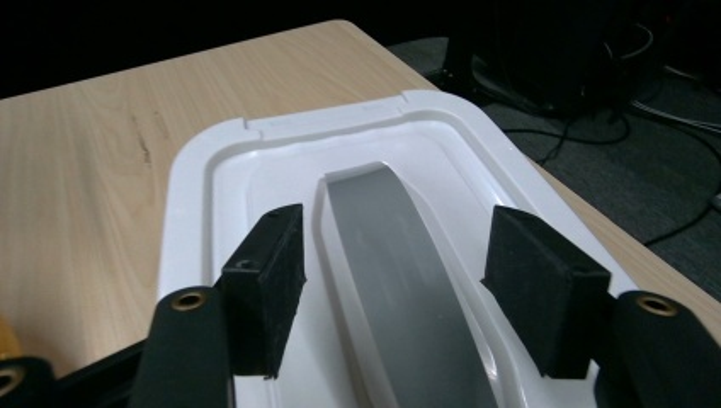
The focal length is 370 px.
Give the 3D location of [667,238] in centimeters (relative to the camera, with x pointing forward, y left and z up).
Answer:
(117.5, -98.7, -10.7)

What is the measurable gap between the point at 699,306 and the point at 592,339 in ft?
0.982

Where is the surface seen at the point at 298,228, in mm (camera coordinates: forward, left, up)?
(92, 15, -6)

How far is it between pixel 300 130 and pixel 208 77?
0.349 metres

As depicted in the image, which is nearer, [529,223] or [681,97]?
[529,223]

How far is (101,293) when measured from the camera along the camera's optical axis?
0.278 metres

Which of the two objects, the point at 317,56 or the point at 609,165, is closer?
the point at 317,56

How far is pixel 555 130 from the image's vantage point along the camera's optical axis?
1523mm

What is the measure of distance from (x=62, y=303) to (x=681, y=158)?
188.1 cm

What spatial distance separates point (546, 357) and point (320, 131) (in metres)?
0.152

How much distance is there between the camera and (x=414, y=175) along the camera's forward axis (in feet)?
0.626

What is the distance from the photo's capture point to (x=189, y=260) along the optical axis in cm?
14.2

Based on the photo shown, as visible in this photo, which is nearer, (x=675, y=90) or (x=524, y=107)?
(x=524, y=107)

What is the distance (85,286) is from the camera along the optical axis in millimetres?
281

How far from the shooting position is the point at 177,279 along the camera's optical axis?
0.135 m

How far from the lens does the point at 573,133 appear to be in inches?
59.31

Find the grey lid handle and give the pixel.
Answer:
[400, 255]

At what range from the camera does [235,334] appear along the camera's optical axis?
2.73 inches
